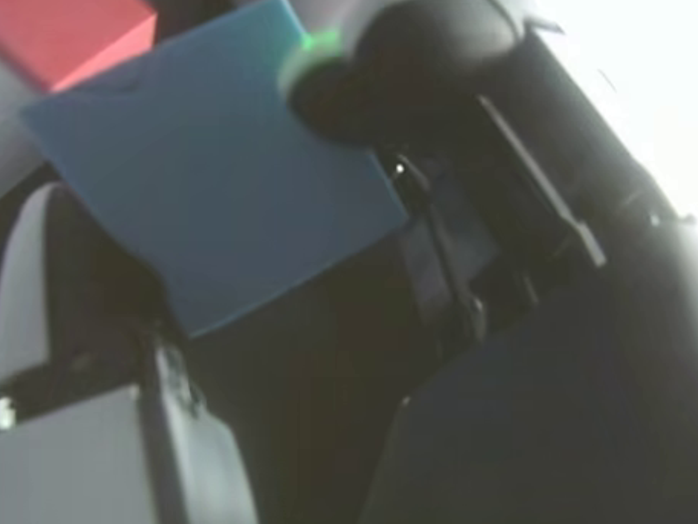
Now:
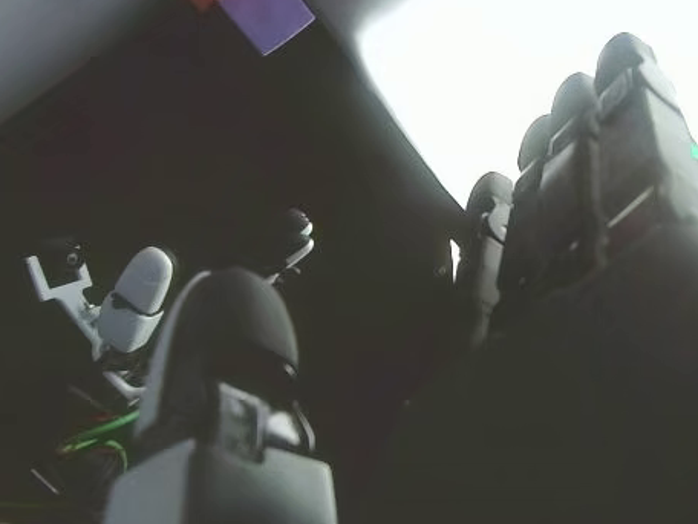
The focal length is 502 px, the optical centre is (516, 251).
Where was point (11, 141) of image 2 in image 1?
out of view
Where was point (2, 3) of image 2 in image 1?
out of view
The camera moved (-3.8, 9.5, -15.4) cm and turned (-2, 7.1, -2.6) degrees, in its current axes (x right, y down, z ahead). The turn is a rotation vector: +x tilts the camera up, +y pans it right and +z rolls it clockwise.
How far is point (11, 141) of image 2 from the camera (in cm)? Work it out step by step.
Match in image 1: out of view, so can't triangulate
Estimated depth: about 68.7 cm
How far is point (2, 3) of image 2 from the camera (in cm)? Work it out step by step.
Match in image 1: out of view, so can't triangulate
Estimated depth: about 31.2 cm
